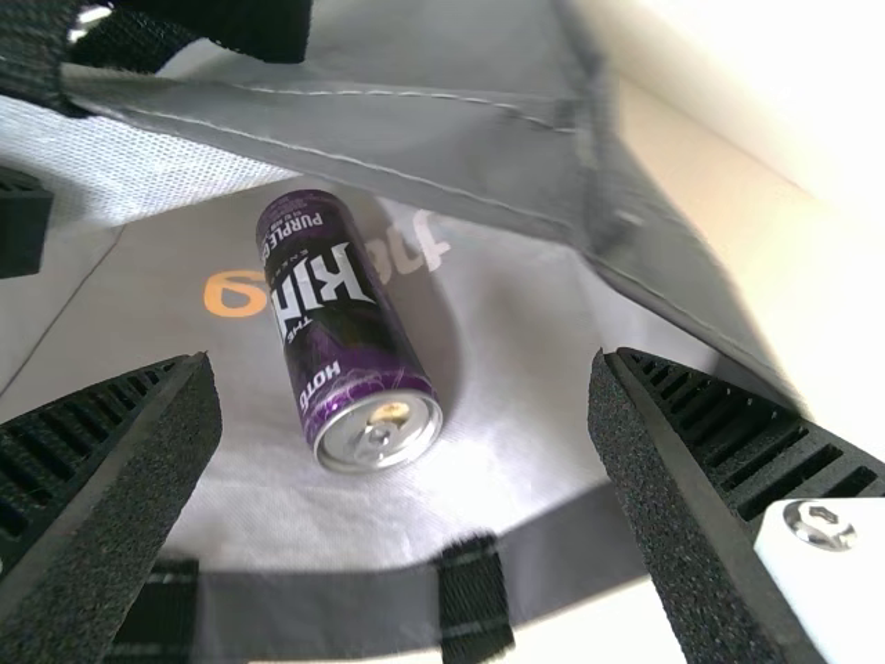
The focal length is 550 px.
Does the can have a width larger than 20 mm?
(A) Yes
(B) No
(A)
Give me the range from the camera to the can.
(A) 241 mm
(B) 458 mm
(A)
